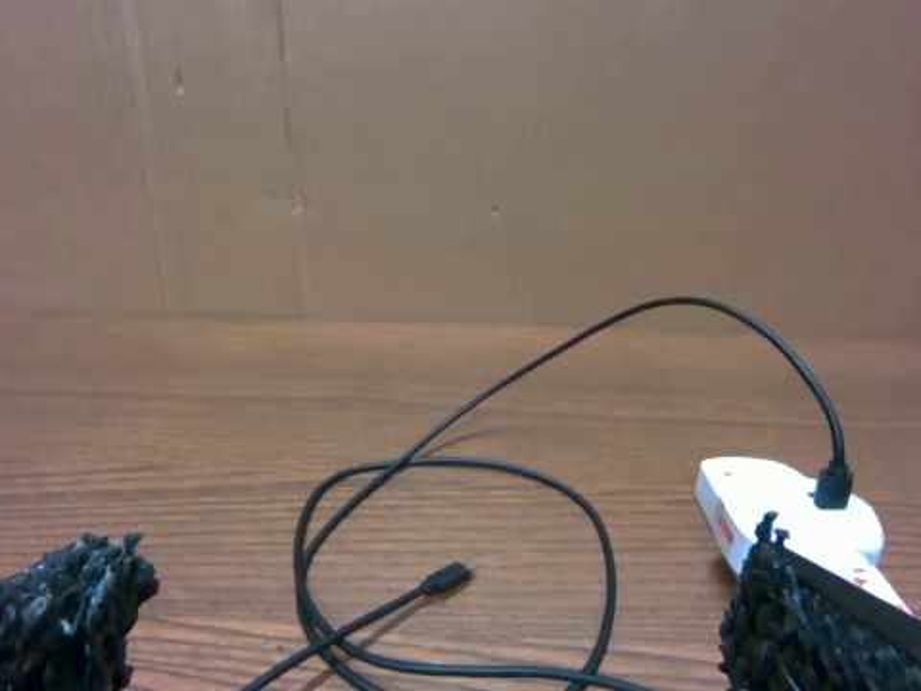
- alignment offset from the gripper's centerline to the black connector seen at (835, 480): Right 7 inches; down 4 inches
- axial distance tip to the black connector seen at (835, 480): 7 inches
